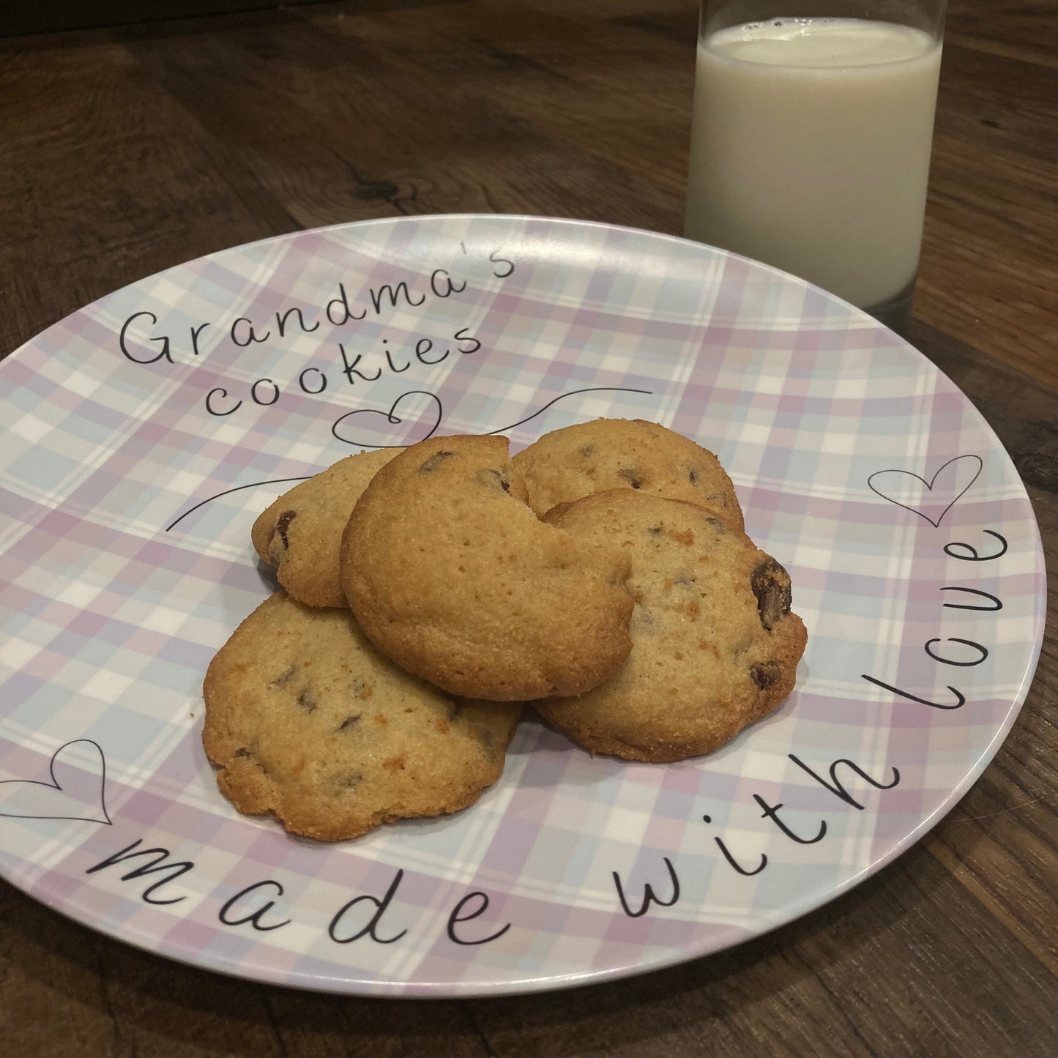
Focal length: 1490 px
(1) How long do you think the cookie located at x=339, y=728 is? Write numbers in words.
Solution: Seven centimetres
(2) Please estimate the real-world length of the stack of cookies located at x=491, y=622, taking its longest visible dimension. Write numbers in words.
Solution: Thirteen centimetres
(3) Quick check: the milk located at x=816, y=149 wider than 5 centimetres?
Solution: Yes
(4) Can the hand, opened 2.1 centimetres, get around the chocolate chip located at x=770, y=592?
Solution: Yes
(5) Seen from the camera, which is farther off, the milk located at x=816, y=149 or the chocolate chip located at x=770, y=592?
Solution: The milk
